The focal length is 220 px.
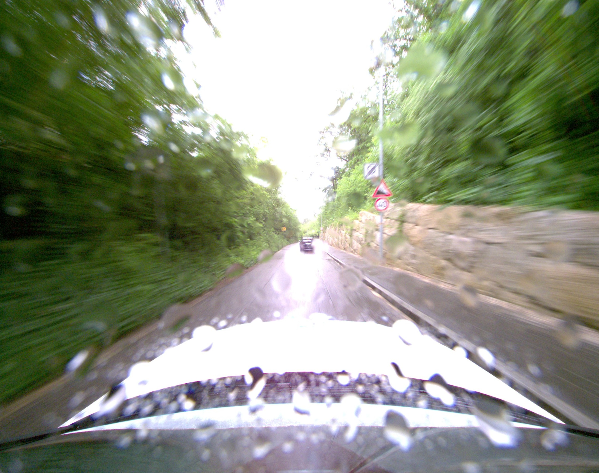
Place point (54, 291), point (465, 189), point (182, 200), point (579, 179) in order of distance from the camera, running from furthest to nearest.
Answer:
point (182, 200), point (465, 189), point (579, 179), point (54, 291)

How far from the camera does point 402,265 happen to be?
8.29 m

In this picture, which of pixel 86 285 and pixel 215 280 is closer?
pixel 86 285

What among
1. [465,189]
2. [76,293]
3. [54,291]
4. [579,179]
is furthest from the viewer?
[465,189]

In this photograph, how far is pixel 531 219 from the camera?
3687 mm

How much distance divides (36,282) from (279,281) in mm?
5572

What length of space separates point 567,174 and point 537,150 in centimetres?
72

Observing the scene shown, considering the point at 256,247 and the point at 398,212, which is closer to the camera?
the point at 398,212

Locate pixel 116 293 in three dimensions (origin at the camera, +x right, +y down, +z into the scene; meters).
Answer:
(-2.98, 0.92, 3.58)

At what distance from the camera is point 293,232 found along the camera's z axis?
2216 inches

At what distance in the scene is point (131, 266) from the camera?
4.09 metres

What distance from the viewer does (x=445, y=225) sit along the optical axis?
5.91 m

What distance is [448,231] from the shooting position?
583 centimetres

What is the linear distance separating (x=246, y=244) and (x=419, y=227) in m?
10.0

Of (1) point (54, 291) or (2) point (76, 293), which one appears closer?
(1) point (54, 291)

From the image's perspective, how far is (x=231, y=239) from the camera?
11.8 metres

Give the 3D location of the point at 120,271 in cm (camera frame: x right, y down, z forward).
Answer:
(-328, 64, 401)

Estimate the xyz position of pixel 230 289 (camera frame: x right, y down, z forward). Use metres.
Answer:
(-2.12, 1.54, 6.48)

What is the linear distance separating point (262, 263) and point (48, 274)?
10.1m

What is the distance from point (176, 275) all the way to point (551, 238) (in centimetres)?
705

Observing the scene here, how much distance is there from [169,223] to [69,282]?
4.73 m

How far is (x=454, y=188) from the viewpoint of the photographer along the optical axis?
634cm

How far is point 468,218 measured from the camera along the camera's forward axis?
5.14 metres
